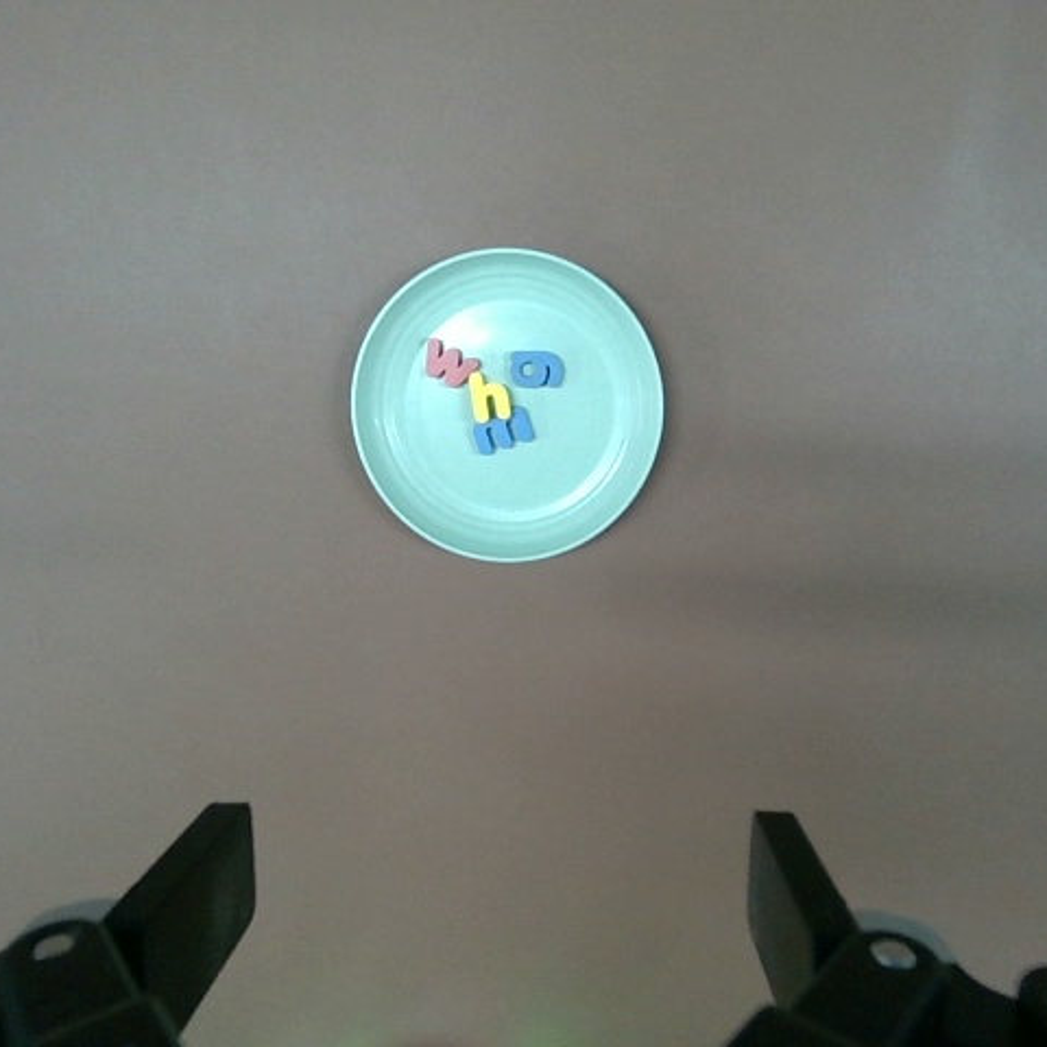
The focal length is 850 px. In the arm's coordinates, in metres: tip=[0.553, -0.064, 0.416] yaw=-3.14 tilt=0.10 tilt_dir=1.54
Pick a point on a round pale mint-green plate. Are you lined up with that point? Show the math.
Round pale mint-green plate: pixel (533, 500)
Spot straight below the gripper: (543, 508)
Error right in the image ≈ -0.007 m
Error up in the image ≈ 0.005 m
Image right, in the arm's axes = (cos(yaw), sin(yaw)) = (cos(-3.14), sin(-3.14)) = (-1.000, -0.002)
Image up, in the arm's axes = (-sin(yaw), cos(yaw)) = (0.002, -1.000)
Move = error right × image right + error up × image up = -0.007 × (-1.000, -0.002) + 0.005 × (0.002, -1.000) = (0.007, -0.005) m
New position = tip + move = (0.553, -0.064) + (0.007, -0.005) = (0.560, -0.069) m
Distance to move = √(0.007² + (-0.005)²) = 0.009 m
Lined up (within 0.02 m)? 0.009 < 0.02, so yes
